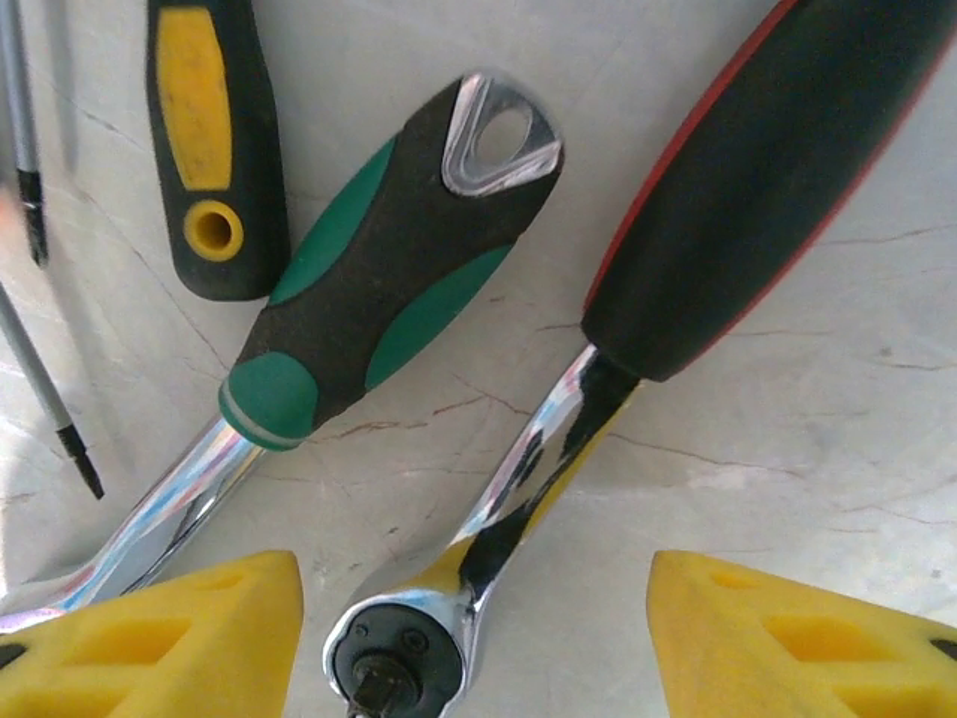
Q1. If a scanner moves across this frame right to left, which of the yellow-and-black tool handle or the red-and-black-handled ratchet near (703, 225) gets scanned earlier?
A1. the red-and-black-handled ratchet

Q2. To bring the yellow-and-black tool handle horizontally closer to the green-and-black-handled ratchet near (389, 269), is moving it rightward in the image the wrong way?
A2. no

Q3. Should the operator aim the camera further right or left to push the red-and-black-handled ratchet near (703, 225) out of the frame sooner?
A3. left

